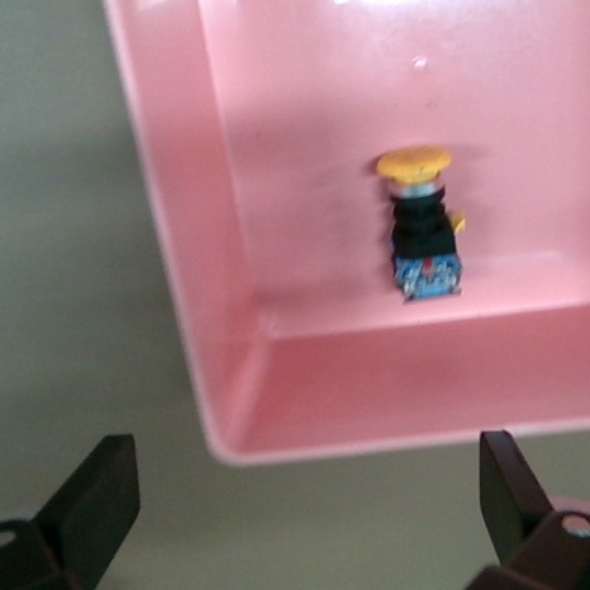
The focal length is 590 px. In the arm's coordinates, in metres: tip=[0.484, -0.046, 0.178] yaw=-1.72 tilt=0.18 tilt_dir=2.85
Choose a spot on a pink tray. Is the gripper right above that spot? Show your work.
Pink tray: at (563, 24)
Spot straight below the gripper: (333, 239)
Offset right in the picture ≈ 0.121 m
Offset up in the picture ≈ 0.117 m
Picture right, in the arm's axes = (cos(yaw), sin(yaw)) = (cos(-1.72), sin(-1.72)) = (-0.149, -0.989)
Picture up, in the arm's axes = (-sin(yaw), cos(yaw)) = (0.989, -0.149)
Move = offset right × picture right + offset up × picture up = 0.121 × (-0.149, -0.989) + 0.117 × (0.989, -0.149) = (0.098, -0.137) m
New position = tip + move = (0.484, -0.046) + (0.098, -0.137) = (0.582, -0.183) m
Distance to move = √(0.098² + (-0.137)²) = 0.168 m
Lined up (within 0.02 m)? 0.168 ≥ 0.02, so no
